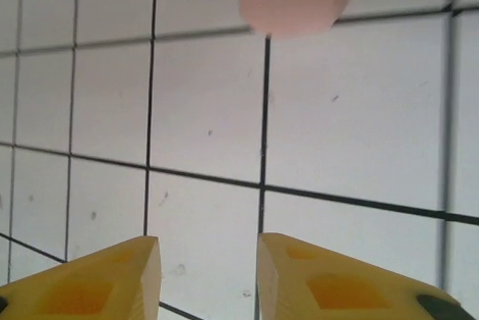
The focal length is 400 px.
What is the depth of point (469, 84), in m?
0.189
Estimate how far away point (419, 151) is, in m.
0.201
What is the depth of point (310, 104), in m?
0.235
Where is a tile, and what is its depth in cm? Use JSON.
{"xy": [207, 281], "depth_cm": 27.5}
